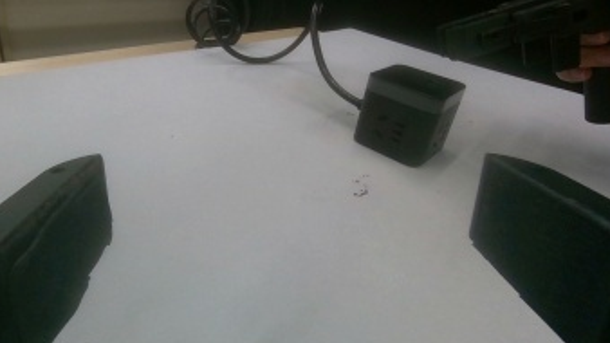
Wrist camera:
In reality, the box near [408, 112] is 2.7 inches wide.
Seen from the camera, the box near [408, 112] lies at a depth of 11.1 inches.
